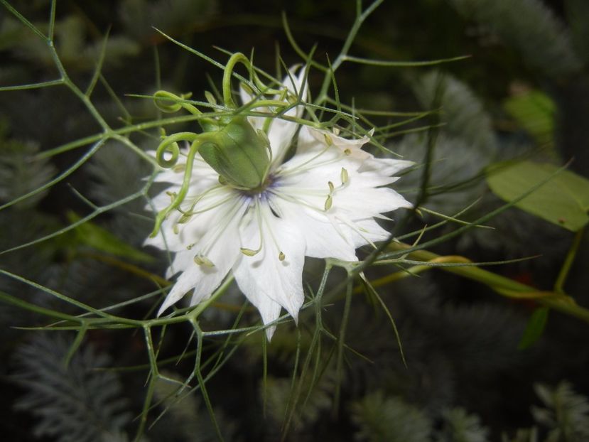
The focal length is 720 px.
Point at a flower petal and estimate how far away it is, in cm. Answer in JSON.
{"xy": [268, 266], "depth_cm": 10.9}
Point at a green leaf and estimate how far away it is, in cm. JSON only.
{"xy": [105, 241], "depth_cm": 14.5}
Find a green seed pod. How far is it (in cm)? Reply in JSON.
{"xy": [238, 154], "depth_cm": 11.0}
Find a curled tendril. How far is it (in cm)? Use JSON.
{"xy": [173, 160], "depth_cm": 10.6}
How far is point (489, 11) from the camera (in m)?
0.16
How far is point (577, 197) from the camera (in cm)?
12.4
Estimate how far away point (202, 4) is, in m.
0.19
